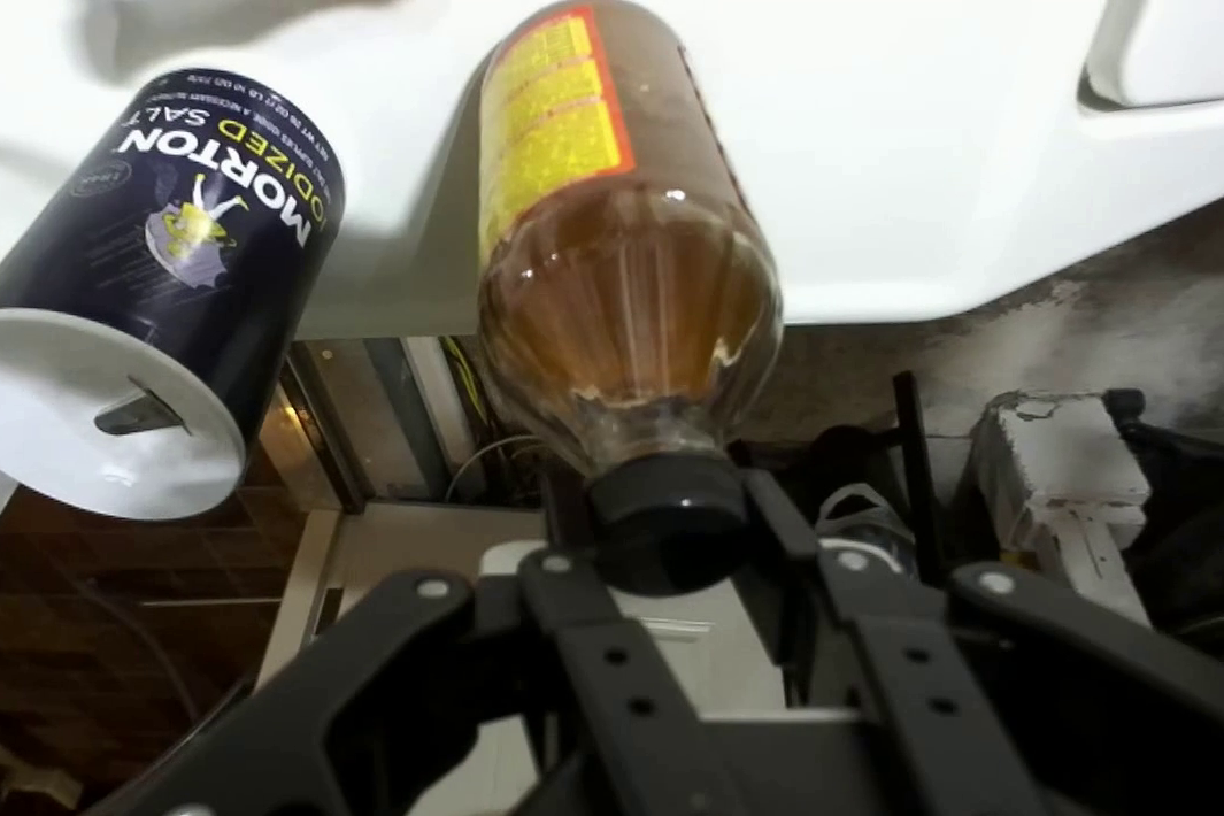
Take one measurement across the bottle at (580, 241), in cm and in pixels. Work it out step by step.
Actual size ≈ 5.7 cm
Endpoints: (483, 259), (750, 212)
Size in the image = sqrt((750 - 483)^2 + (259 - 212)^2) = 271 px
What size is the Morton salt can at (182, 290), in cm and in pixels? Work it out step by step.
Actual size ≈ 15.0 cm
Endpoints: (30, 486), (313, 124)
Size in the image = sqrt((313 - 30)^2 + (486 - 124)^2) = 459 px
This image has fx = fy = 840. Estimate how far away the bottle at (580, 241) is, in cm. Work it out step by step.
Depth = focal length * actual size / size in the image = 840 * 5.7 / 271 = 17.7 cm
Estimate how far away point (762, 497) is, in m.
0.15
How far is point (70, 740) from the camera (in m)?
2.76
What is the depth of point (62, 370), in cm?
21.7
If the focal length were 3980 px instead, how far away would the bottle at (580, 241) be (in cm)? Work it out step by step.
Depth = focal length * actual size / size in the image = 3980 * 5.7 / 271 = 83.7 cm
